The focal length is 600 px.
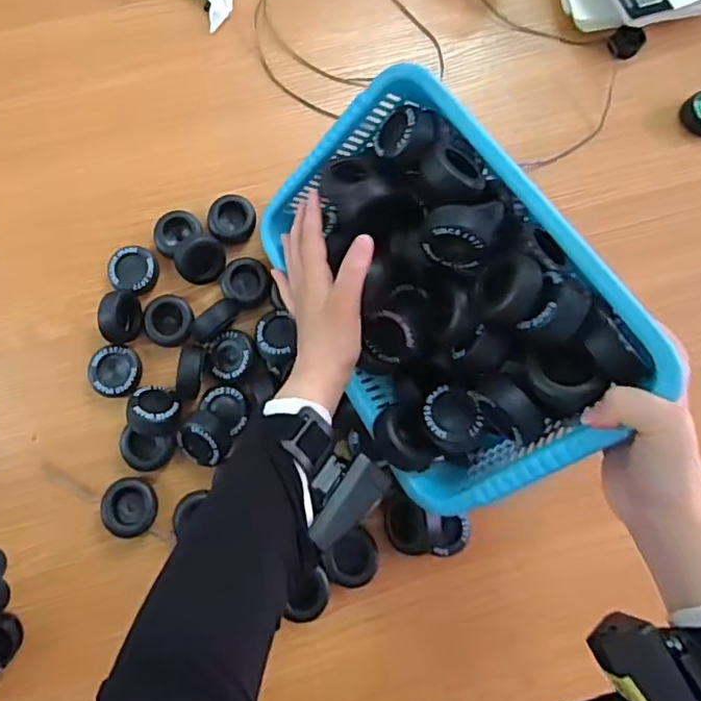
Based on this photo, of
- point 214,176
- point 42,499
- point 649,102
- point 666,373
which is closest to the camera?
point 666,373

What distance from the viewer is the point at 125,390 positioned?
22.42 inches

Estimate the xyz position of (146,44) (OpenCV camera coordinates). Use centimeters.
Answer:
(-23.5, -35.3, 60.7)

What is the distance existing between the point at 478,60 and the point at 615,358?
0.44 m

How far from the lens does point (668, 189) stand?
0.72 metres

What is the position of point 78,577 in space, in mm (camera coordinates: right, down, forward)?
(-255, 203, 567)

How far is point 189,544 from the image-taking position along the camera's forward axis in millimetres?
390

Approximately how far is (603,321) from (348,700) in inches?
16.10

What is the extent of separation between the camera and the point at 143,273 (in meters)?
0.58

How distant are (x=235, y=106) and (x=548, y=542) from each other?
0.53 metres

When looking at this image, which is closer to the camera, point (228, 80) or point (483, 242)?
point (483, 242)

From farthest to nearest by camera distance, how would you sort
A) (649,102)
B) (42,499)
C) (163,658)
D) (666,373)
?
(649,102)
(42,499)
(666,373)
(163,658)

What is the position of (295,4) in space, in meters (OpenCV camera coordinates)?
(-0.066, -0.420, 0.658)

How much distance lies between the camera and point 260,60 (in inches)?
25.30

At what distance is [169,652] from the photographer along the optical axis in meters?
0.36

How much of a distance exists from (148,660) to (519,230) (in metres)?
0.37

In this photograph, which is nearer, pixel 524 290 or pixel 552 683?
pixel 524 290

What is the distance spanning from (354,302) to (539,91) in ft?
1.45

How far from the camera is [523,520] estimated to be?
2.082ft

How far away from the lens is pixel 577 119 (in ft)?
2.34

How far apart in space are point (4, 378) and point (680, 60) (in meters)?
0.85

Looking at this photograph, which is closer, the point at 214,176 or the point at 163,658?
the point at 163,658

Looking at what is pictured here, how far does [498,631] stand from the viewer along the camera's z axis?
63.3 cm
